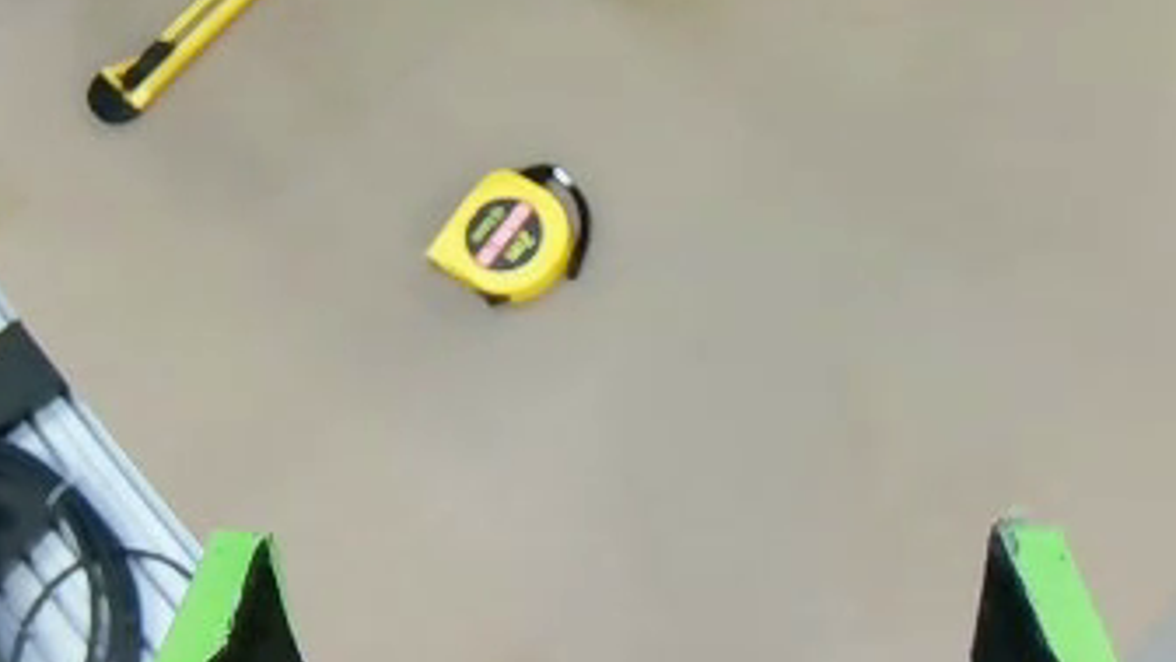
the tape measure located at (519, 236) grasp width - 7 centimetres
